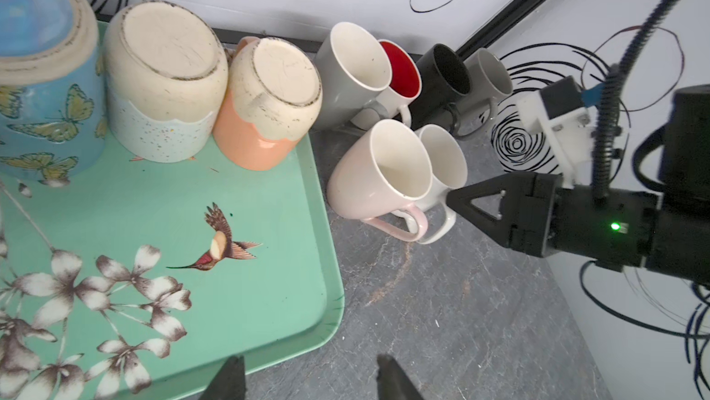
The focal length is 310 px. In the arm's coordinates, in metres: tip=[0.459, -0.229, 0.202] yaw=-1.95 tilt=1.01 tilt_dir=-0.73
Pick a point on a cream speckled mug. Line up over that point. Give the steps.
Cream speckled mug: at (161, 81)
Spot straight below the gripper: (197, 357)
Error right in the picture ~ -0.066 m
Error up in the picture ~ 0.159 m
Picture right, in the arm's axes = (cos(yaw), sin(yaw)) = (cos(-1.95), sin(-1.95)) = (-0.370, -0.929)
Picture up, in the arm's axes = (-sin(yaw), cos(yaw)) = (0.929, -0.370)
Move = error right * picture right + error up * picture up = -0.066 * (-0.370, -0.929) + 0.159 * (0.929, -0.370) = (0.172, 0.002) m
Goal = tip + move = (0.459, -0.229) + (0.172, 0.002) = (0.631, -0.227) m
Distance to move = sqrt(0.172**2 + 0.002**2) = 0.172 m
Lined up to begin with (within 0.02 m)? 0.172 >= 0.02, so no
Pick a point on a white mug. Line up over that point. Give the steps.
White mug: at (441, 161)
Spot straight below the gripper: (197, 357)
Error right in the picture ~ 0.253 m
Error up in the picture ~ 0.206 m
Picture right, in the arm's axes = (cos(yaw), sin(yaw)) = (cos(-1.95), sin(-1.95)) = (-0.370, -0.929)
Picture up, in the arm's axes = (-sin(yaw), cos(yaw)) = (0.929, -0.370)
Move = error right * picture right + error up * picture up = 0.253 * (-0.370, -0.929) + 0.206 * (0.929, -0.370) = (0.098, -0.311) m
Goal = tip + move = (0.459, -0.229) + (0.098, -0.311) = (0.557, -0.540) m
Distance to move = sqrt(0.098**2 + (-0.311)**2) = 0.326 m
Lined up to begin with (within 0.02 m)? 0.326 >= 0.02, so no
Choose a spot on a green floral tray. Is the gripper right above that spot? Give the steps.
Green floral tray: at (209, 200)
Spot straight below the gripper: (197, 357)
Error right in the picture ~ -0.009 m (measured in the arm's xy plane; from this camera angle, the point appears right of the landing spot)
Error up in the picture ~ 0.126 m
Picture right, in the arm's axes = (cos(yaw), sin(yaw)) = (cos(-1.95), sin(-1.95)) = (-0.370, -0.929)
Picture up, in the arm's axes = (-sin(yaw), cos(yaw)) = (0.929, -0.370)
Move = error right * picture right + error up * picture up = -0.009 * (-0.370, -0.929) + 0.126 * (0.929, -0.370) = (0.120, -0.038) m
Goal = tip + move = (0.459, -0.229) + (0.120, -0.038) = (0.579, -0.267) m
Distance to move = sqrt(0.120**2 + (-0.038)**2) = 0.126 m
Lined up (within 0.02 m)? 0.126 >= 0.02, so no
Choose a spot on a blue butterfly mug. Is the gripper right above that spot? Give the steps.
Blue butterfly mug: at (0, 57)
Spot straight below the gripper: (197, 357)
Error right in the picture ~ -0.132 m
Error up in the picture ~ 0.123 m
Picture right, in the arm's axes = (cos(yaw), sin(yaw)) = (cos(-1.95), sin(-1.95)) = (-0.370, -0.929)
Picture up, in the arm's axes = (-sin(yaw), cos(yaw)) = (0.929, -0.370)
Move = error right * picture right + error up * picture up = -0.132 * (-0.370, -0.929) + 0.123 * (0.929, -0.370) = (0.163, 0.077) m
Goal = tip + move = (0.459, -0.229) + (0.163, 0.077) = (0.622, -0.152) m
Distance to move = sqrt(0.163**2 + 0.077**2) = 0.180 m
Lined up (within 0.02 m)? 0.180 >= 0.02, so no
